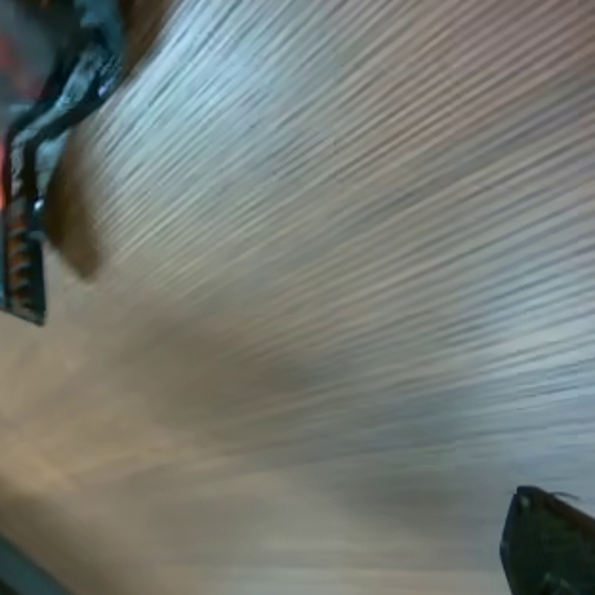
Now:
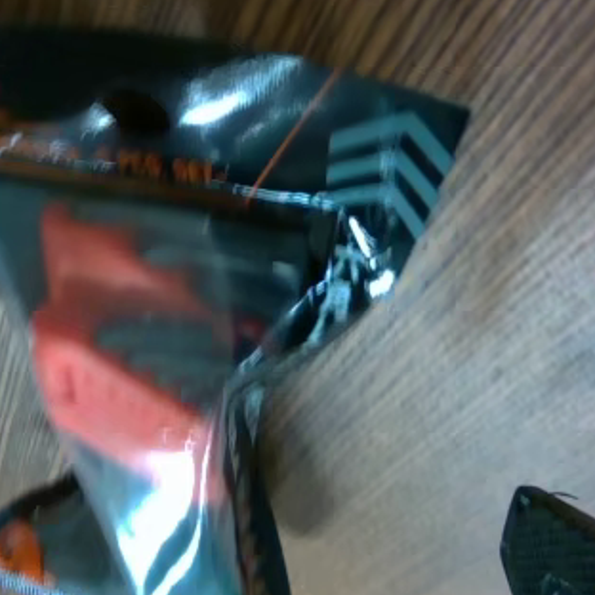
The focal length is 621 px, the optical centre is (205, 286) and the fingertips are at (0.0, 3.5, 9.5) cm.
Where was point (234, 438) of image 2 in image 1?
[19, 167]
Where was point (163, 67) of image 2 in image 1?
out of view
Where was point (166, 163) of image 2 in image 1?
out of view
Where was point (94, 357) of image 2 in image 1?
out of view
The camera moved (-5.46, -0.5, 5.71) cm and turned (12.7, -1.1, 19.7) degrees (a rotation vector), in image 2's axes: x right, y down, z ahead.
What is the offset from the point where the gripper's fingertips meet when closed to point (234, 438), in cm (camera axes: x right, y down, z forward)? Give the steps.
In image 1: (19, 167)
Lens distortion: small
Without the rotation = (19, 167) rotated by (-12.7, 1.1, -19.7) degrees = (27, 370)
Parallax in x = 27 - 234 = -207 px
Pixels from centre = 27 - 205 = -178 px
Depth = (focal length · move right - pixels from centre · move ahead) / parallax = (621 · (-5.46) - (-178) · 5.71) / (-207) = (-3390.66 - (-1016.38)) / (-207) = -2374.28 / (-207) = 11.5 cm
Right of the camera = (x - centre x) · depth / focal length = (234 - 205) · 11.5 / 621 = 0.5 cm
Down from the camera = (y - centre y) · depth / focal length = (438 - 286) · 11.5 / 621 = 2.8 cm
Offset = (right, down, depth) - fingertips = (0.5, 2.8, 11.5) - (0.0, 3.5, 9.5) = (0.5, -0.7, 2.0) cm
Between the fingers? no
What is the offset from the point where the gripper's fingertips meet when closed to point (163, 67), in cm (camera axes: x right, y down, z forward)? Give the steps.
In image 1: out of view, so can't triangulate
Depth ≈ 7.7 cm
Right of the camera = (x - centre x) · depth / focal length = (163 - 205) · 7.7 / 621 = -0.5 cm
Down from the camera = (y - centre y) · depth / focal length = (67 - 286) · 7.7 / 621 = -2.7 cm
Offset = (right, down, depth) - fingertips = (-0.5, -2.7, 7.7) - (0.0, 3.5, 9.5) = (-0.5, -6.2, -1.8) cm
Between the fingers? no
